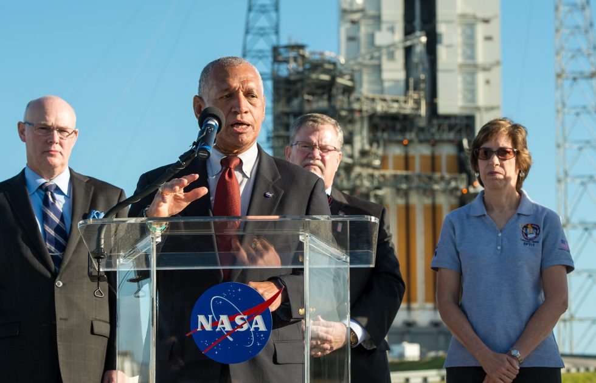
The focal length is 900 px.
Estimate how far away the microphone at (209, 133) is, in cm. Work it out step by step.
Opposite edges: (217, 108), (196, 155)
Real size parallel to the image plane ≈ 18.5 cm
Apparent size = √((217 - 196)² + (155 - 108)²) = 51 px
Distance from the camera = focal length · real size / apparent size = 900 · 18.5 / 51 = 326.5 cm
